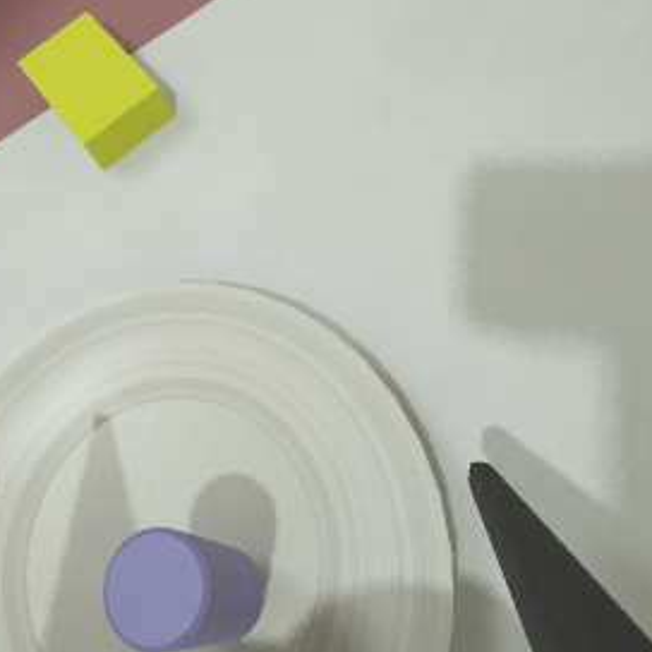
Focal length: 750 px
Operator: How far back from the lens is the cylinder near (180, 593)?
Robot: 0.157 m.
Operator: Which object lies further away from the lens, the block near (97, 89) or pixel (528, 471)?
Robot: The block near (97, 89).
Operator: What distance is the plate near (226, 466) from the camera at?
Robot: 0.220 m.
Operator: what's the real distance pixel (34, 219) to pixel (27, 473)
Robot: 0.090 m.
Operator: Distance of the cylinder near (180, 593) relative to the plate near (226, 466)?
Robot: 0.065 m.
Operator: What's the camera's distance to pixel (629, 454)?
Robot: 0.214 m.
Operator: In this picture, how far from the camera is pixel (638, 439)?
Robot: 0.215 m.
